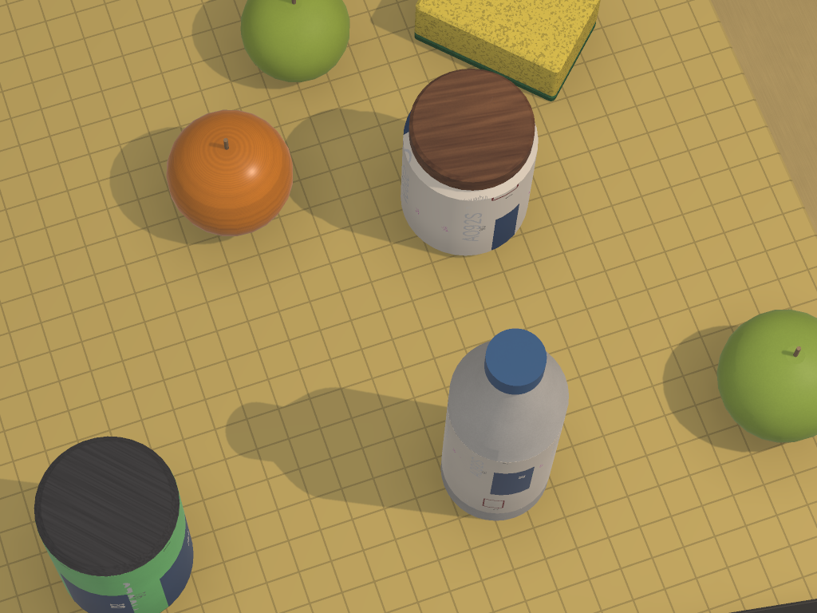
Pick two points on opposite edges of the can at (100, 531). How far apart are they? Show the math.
True size ≈ 7.1 cm
Opposite edges: (46, 546), (183, 510)
Size in pixels = √((183 − 46)² + (546 − 510)²) = 142 px
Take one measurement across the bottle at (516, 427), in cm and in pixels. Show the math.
True size ≈ 5.9 cm
Opposite edges: (447, 410), (559, 438)
Size in pixels = √((559 − 447)² + (438 − 410)²) = 115 px
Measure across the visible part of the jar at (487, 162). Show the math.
True size ≈ 7.3 cm
Opposite edges: (402, 158), (534, 165)
Size in pixels = √((534 − 402)² + (165 − 158)²) = 132 px
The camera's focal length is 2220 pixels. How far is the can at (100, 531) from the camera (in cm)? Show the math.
Depth = focal length × true size ÷ size in pixels = 2220 × 7.1 ÷ 142 = 111.0 cm
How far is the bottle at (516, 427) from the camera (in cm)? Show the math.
Depth = focal length × true size ÷ size in pixels = 2220 × 5.9 ÷ 115 = 113.9 cm
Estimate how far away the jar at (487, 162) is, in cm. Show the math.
Depth = focal length × true size ÷ size in pixels = 2220 × 7.3 ÷ 132 = 122.8 cm
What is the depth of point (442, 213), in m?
1.25
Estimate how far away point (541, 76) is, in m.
1.31
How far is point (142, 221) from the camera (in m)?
1.30
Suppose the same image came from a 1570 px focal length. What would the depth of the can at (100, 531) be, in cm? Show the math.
Depth = focal length × true size ÷ size in pixels = 1570 × 7.1 ÷ 142 = 78.5 cm
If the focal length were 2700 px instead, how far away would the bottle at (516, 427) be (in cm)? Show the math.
Depth = focal length × true size ÷ size in pixels = 2700 × 5.9 ÷ 115 = 138.5 cm
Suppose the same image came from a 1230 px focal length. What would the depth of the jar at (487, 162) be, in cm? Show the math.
Depth = focal length × true size ÷ size in pixels = 1230 × 7.3 ÷ 132 = 68.0 cm
